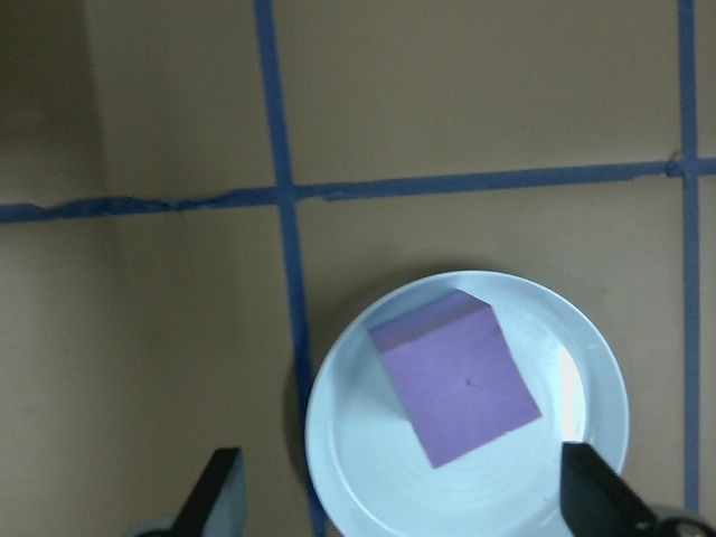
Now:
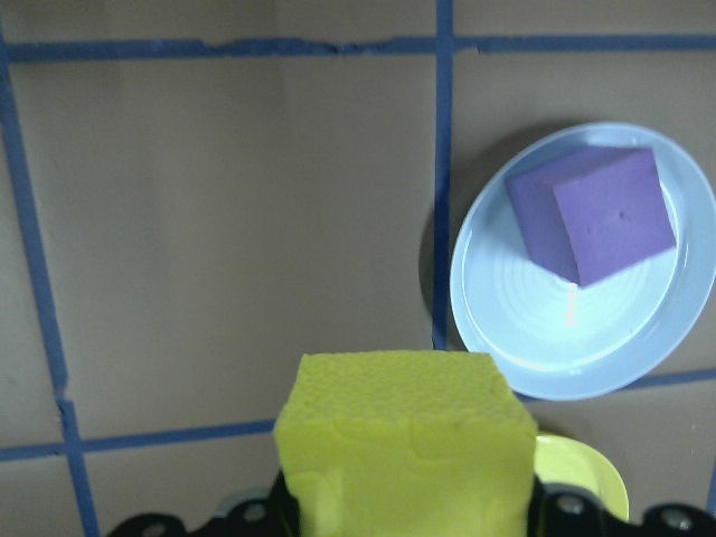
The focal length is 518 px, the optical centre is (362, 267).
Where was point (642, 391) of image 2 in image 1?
out of view
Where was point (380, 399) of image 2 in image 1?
out of view
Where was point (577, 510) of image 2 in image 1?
on the gripper
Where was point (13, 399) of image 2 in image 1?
out of view
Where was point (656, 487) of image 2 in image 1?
out of view
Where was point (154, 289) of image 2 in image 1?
out of view
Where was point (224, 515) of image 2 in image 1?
on the gripper
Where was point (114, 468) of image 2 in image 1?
out of view
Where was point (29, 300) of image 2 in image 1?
out of view
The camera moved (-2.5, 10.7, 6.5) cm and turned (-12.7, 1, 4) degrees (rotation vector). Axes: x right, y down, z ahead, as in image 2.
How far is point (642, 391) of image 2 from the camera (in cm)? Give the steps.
In image 1: out of view, so can't triangulate
Estimated depth ~ 38.3 cm
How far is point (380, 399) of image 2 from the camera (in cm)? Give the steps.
In image 1: out of view, so can't triangulate
Estimated depth ~ 11.9 cm
